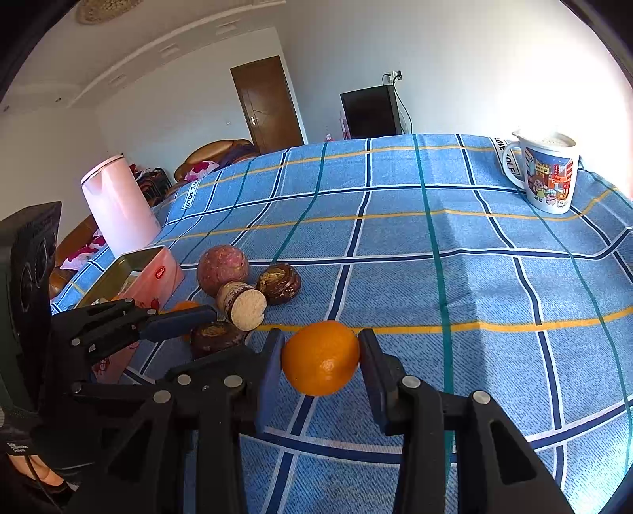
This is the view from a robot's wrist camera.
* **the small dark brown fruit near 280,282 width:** 3.2 centimeters
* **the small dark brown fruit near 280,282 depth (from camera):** 18.9 centimeters
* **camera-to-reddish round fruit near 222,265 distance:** 19.5 centimeters
